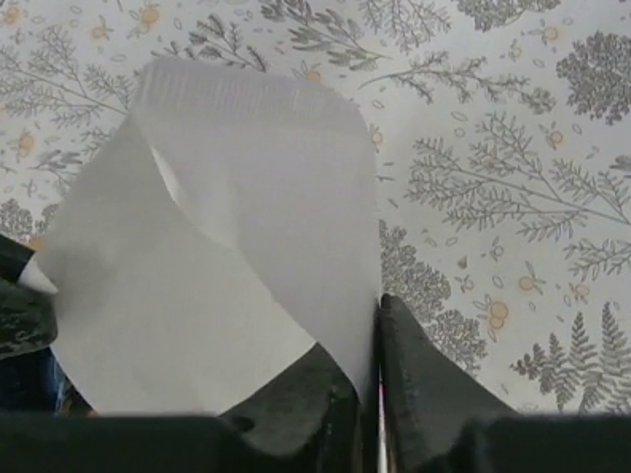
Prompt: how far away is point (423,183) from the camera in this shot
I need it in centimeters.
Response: 40.6 centimetres

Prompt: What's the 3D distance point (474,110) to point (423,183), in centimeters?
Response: 6.0 centimetres

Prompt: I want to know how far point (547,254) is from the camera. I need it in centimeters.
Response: 37.9 centimetres

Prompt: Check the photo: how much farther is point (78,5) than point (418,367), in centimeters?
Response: 39.8 centimetres

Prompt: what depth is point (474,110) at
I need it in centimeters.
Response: 40.6 centimetres

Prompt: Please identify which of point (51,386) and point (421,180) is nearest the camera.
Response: point (51,386)

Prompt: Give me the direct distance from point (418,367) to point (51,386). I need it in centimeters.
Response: 26.2 centimetres

